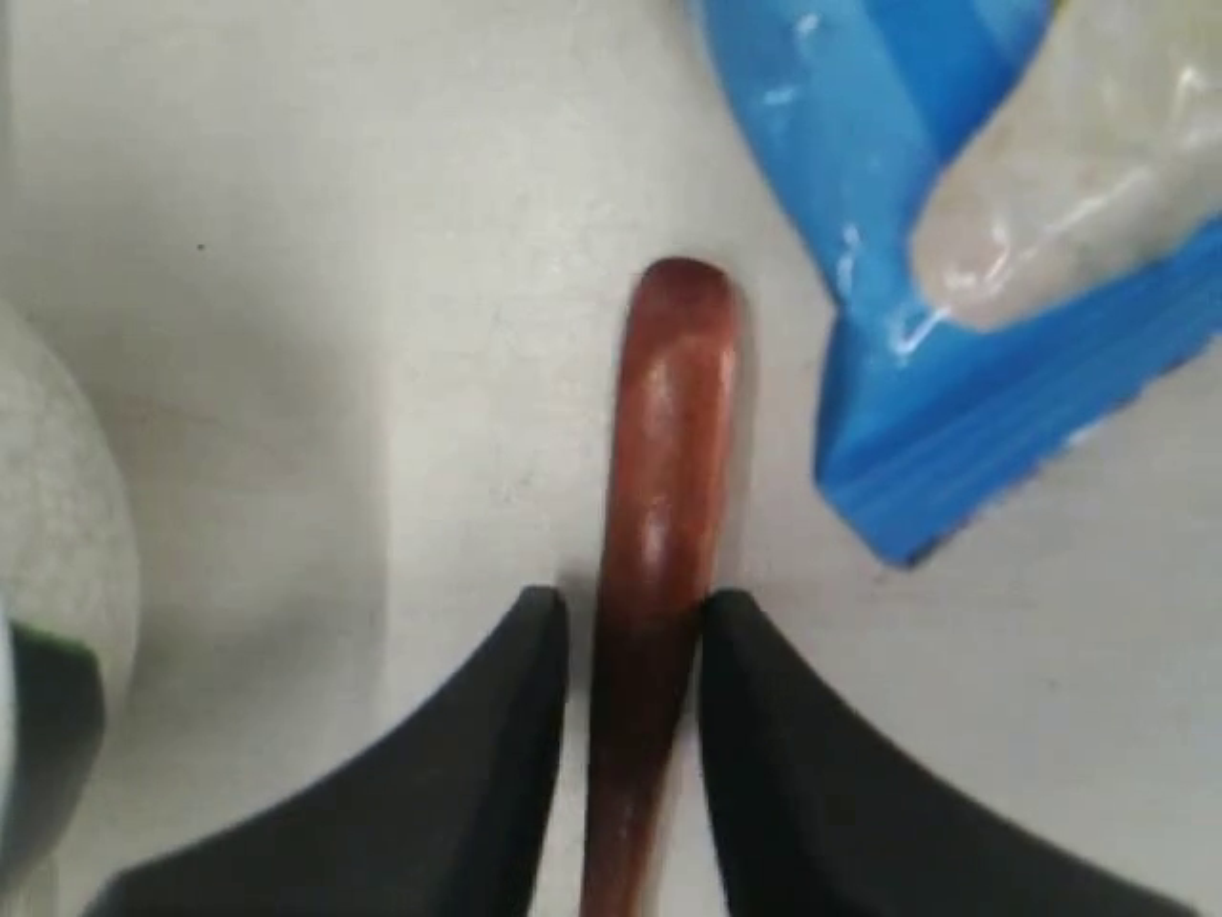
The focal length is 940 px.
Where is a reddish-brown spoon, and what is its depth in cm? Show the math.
Location: (680, 339)
Edges: (600, 584), (705, 594)
Size in the image = √((705 - 600)² + (594 - 584)²) = 105 px
True size ≈ 1.3 cm
Distance from the camera = focal length · true size / size in the image = 940 · 1.3 / 105 = 11.6 cm
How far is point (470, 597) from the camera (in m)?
0.13
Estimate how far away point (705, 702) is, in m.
0.12
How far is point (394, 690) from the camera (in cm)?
13.6
